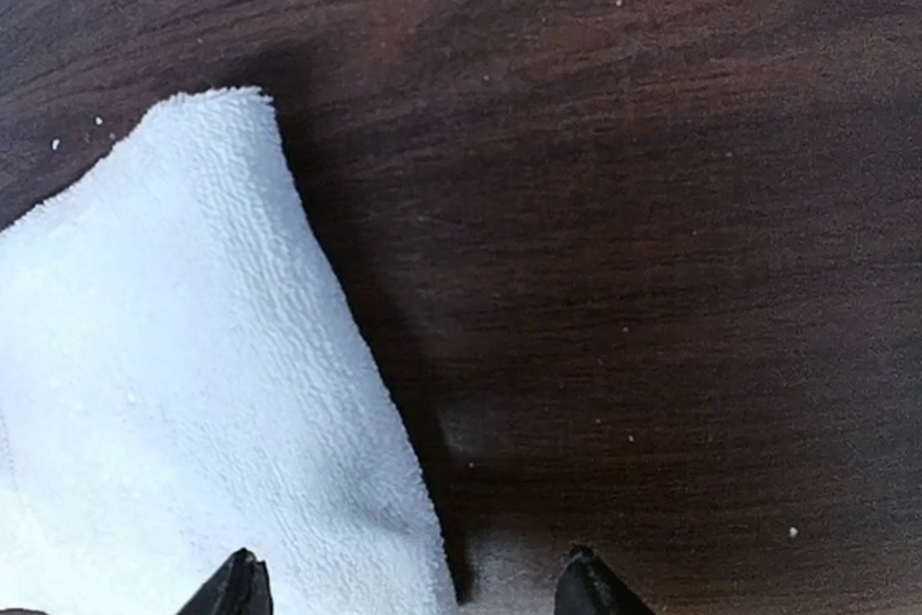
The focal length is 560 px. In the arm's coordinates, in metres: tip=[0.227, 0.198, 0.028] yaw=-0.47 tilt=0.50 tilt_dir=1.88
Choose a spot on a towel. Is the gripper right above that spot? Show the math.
Towel: pixel (149, 364)
Going straight down, the gripper lands at: (430, 550)
Error right in the picture ≈ -0.061 m
Error up in the picture ≈ 0.035 m
Picture right, in the arm's axes = (cos(yaw), sin(yaw)) = (cos(-0.47), sin(-0.47)) = (0.892, -0.453)
Picture up, in the arm's axes = (-sin(yaw), cos(yaw)) = (0.453, 0.892)
Move = error right × picture right + error up × picture up = -0.061 × (0.892, -0.453) + 0.035 × (0.453, 0.892) = (-0.039, 0.059) m
Target = tip + move = (0.227, 0.198) + (-0.039, 0.059) = (0.188, 0.257) m
Length of the move = √((-0.039)² + 0.059²) = 0.071 m
Lined up (within 0.02 m)? 0.071 ≥ 0.02, so no
